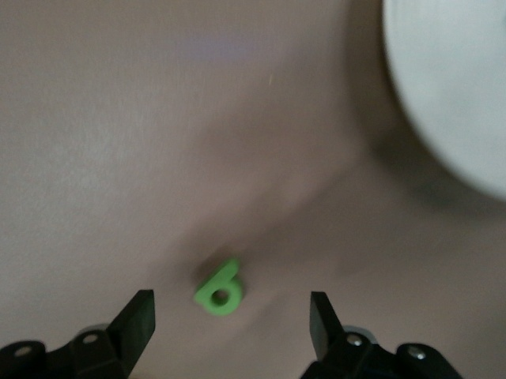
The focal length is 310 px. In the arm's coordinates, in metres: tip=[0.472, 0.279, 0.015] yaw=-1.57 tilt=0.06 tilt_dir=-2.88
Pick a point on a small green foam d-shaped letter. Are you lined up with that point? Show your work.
Small green foam d-shaped letter: pixel (218, 294)
Where the gripper would land: (235, 286)
Offset right in the image ≈ -0.011 m
Offset up in the image ≈ -0.007 m
Image right, in the arm's axes = (cos(yaw), sin(yaw)) = (cos(-1.57), sin(-1.57)) = (0.001, -1.000)
Image up, in the arm's axes = (-sin(yaw), cos(yaw)) = (1.000, 0.001)
Move = offset right * image right + offset up * image up = -0.011 * (0.001, -1.000) + (-0.007) * (1.000, 0.001) = (-0.007, 0.011) m
New position = tip + move = (0.472, 0.279) + (-0.007, 0.011) = (0.465, 0.290) m
Length of the move = sqrt((-0.007)^2 + 0.011^2) = 0.013 m
Lined up (within 0.02 m)? 0.013 < 0.02, so yes
